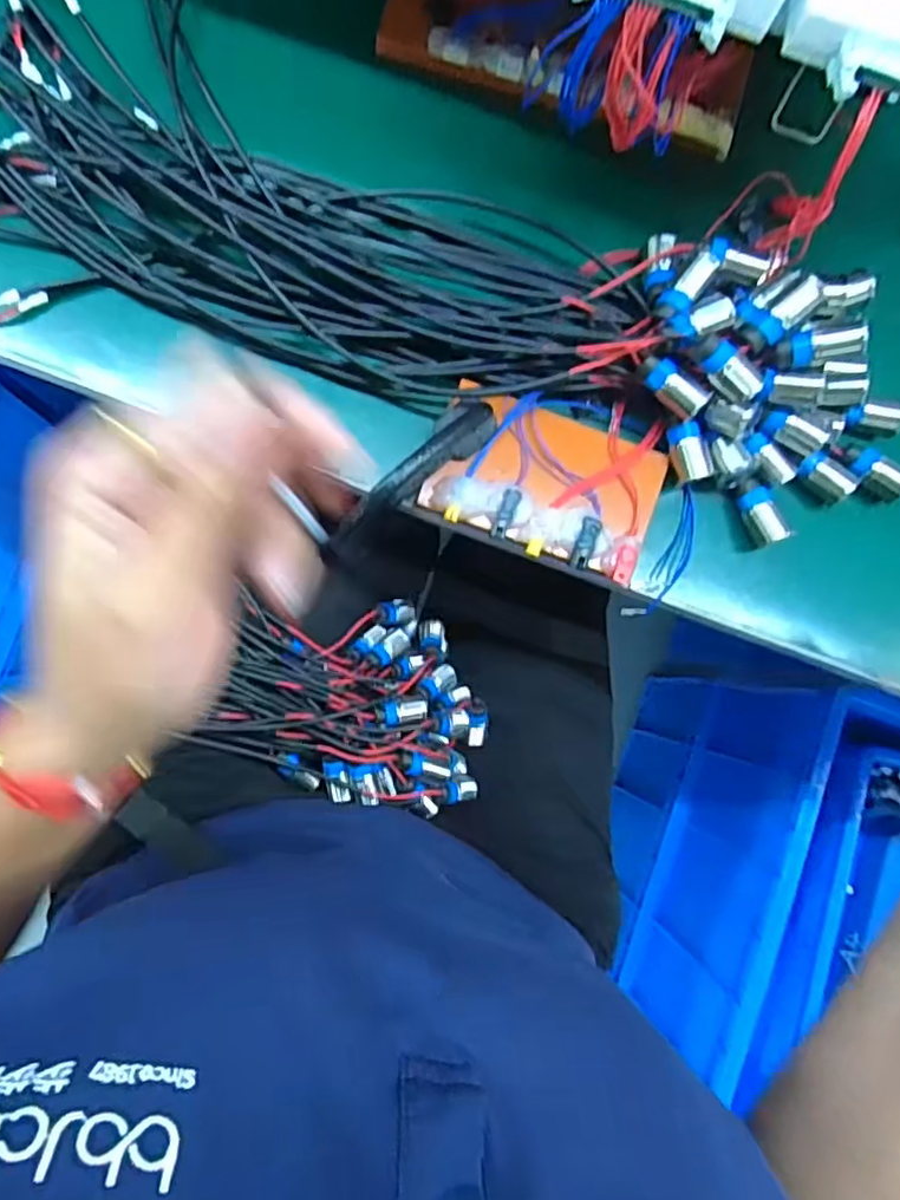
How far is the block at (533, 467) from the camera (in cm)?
34.9
